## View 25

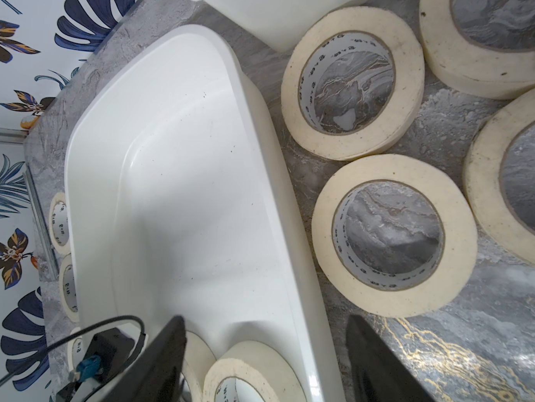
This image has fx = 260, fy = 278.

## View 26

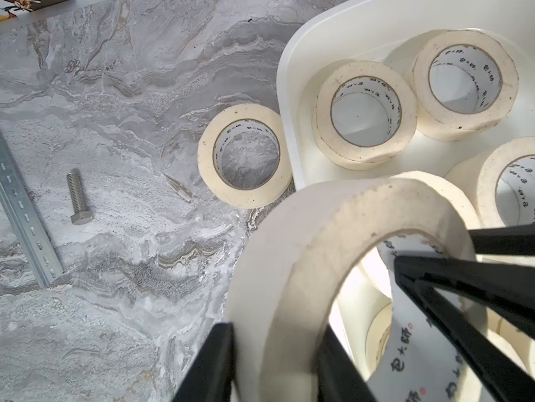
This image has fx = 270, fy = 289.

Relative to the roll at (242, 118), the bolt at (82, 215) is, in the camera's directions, 0.200 metres left, 0.109 metres down and 0.015 metres forward.
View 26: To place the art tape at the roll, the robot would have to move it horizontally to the left in the image.
